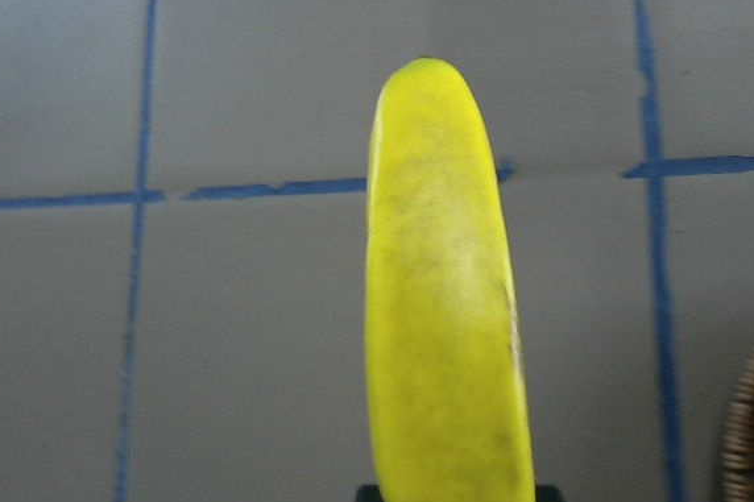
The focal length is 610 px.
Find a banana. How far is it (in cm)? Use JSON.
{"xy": [448, 424], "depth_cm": 12.1}
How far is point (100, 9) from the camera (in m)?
0.560
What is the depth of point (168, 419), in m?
0.464
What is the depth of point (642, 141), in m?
0.369
